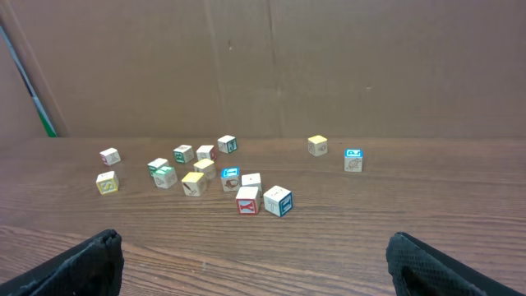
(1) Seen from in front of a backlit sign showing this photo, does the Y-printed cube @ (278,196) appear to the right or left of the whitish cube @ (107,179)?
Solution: right
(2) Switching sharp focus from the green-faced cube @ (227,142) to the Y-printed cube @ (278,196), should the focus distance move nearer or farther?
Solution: nearer
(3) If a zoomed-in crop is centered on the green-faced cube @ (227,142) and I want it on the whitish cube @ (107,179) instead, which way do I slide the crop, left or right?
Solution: left
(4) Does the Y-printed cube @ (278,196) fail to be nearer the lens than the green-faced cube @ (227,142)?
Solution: no
